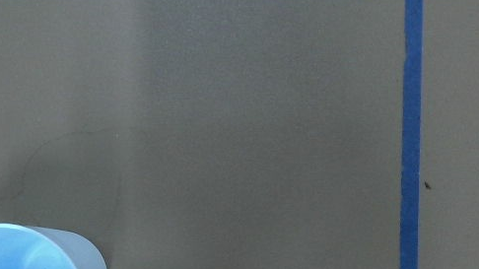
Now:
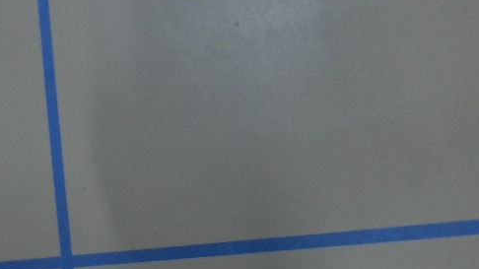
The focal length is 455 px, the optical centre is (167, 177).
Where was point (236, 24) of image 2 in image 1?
out of view
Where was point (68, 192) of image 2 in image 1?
out of view
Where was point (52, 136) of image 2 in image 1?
out of view
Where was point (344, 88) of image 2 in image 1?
out of view
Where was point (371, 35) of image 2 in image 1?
out of view
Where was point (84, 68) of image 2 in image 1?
out of view
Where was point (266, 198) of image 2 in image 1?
out of view
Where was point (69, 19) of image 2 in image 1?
out of view
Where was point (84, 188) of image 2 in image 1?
out of view
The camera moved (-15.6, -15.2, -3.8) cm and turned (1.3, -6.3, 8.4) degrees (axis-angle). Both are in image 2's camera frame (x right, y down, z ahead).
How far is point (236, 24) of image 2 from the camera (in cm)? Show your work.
Match in image 1: out of view, so can't triangulate
Estimated depth ≈ 34.5 cm
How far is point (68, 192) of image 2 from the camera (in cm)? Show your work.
Match in image 1: out of view, so can't triangulate
Estimated depth ≈ 36.9 cm
